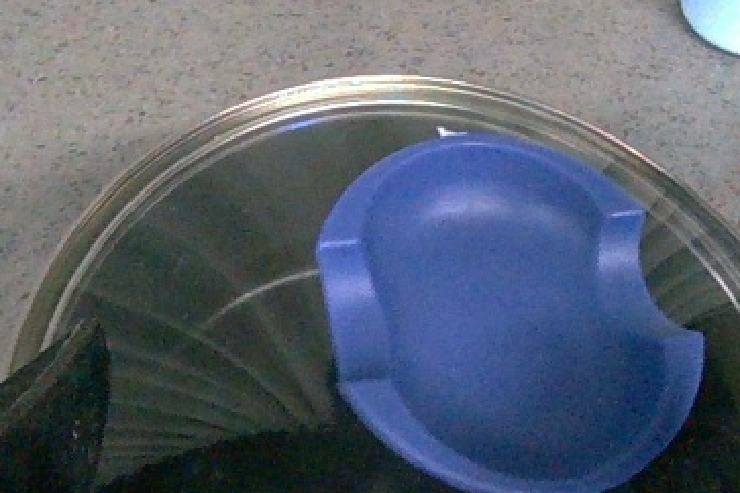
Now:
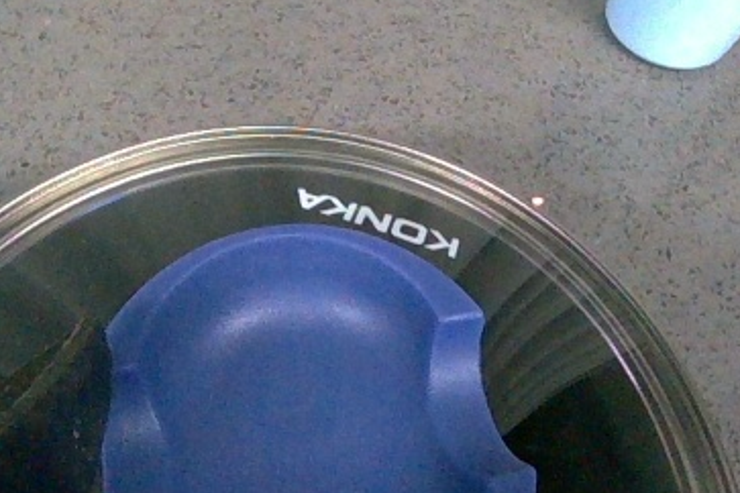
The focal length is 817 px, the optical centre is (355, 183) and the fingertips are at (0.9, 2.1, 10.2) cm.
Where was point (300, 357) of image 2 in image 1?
[485, 243]
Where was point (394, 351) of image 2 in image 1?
[564, 241]
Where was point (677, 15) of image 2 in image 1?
out of view
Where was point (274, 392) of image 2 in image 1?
[466, 269]
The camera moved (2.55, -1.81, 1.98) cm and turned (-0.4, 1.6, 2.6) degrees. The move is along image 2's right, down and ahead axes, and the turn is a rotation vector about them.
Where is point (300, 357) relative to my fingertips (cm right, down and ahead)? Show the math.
In image 1: (485, 243)
Lens distortion: small
With the camera's turn undone = (485, 243) rotated by (0.4, -1.6, -2.6) degrees = (464, 232)
Parallax in x = 464 - 300 = 164 px
Pixels from centre = 464 - 355 = 109 px
Depth = (focal length * move right - pixels from centre * move ahead) / parallax = (817 * 2.55 - 109 * 1.98) / 164 = (2083.35 - 215.82) / 164 = 1867.53 / 164 = 11.4 cm
Right of the camera = (x - centre x) * depth / focal length = (300 - 355) * 11.4 / 817 = -0.8 cm
Down from the camera = (y - centre y) * depth / focal length = (357 - 183) * 11.4 / 817 = 2.4 cm
From the fingertips = (right, down, depth) - fingertips = (-0.8, 2.4, 11.4) - (0.9, 2.1, 10.2) = (-1.7, 0.3, 1.2) cm
If I closed now, would that point be between the fingertips? maybe
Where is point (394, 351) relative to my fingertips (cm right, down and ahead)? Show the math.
In image 1: (564, 241)
Lens distortion: small
With the camera's turn undone = (564, 241) rotated by (0.4, -1.6, -2.6) degrees = (542, 226)
Parallax in x = 542 - 394 = 148 px
Pixels from centre = 542 - 355 = 187 px
Depth = (focal length * move right - pixels from centre * move ahead) / parallax = (817 * 2.55 - 187 * 1.98) / 148 = (2083.35 - 370.26) / 148 = 1713.09 / 148 = 11.6 cm
Right of the camera = (x - centre x) * depth / focal length = (394 - 355) * 11.6 / 817 = 0.6 cm
Down from the camera = (y - centre y) * depth / focal length = (351 - 183) * 11.6 / 817 = 2.4 cm
From the fingertips = (right, down, depth) - fingertips = (0.6, 2.4, 11.6) - (0.9, 2.1, 10.2) = (-0.3, 0.3, 1.4) cm
If I closed now, would that point be between the fingertips? maybe
